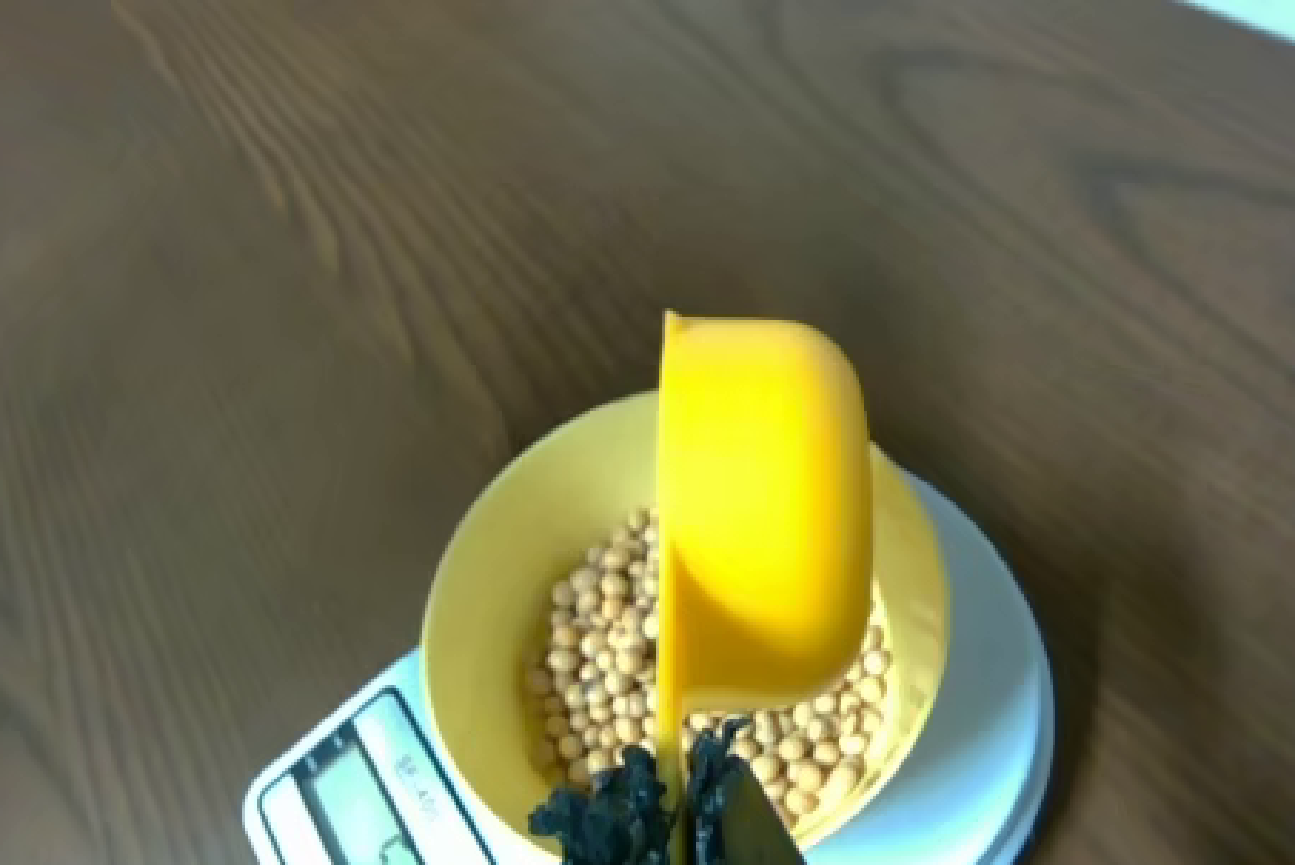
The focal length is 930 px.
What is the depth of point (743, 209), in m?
0.386
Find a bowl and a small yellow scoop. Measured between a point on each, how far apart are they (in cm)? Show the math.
Bowl: at (574, 483), depth ≈ 24.8 cm
Small yellow scoop: at (763, 423), depth ≈ 12.2 cm
Offset across the image ≈ 3.5 cm
Depth offset = 24.8 - 12.2 = 12.6 cm
Total distance = √(offset across the image² + depth offset²) = √(3.5² + 12.6²) = 13.1 cm
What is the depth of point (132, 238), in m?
0.471
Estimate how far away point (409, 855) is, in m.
0.259
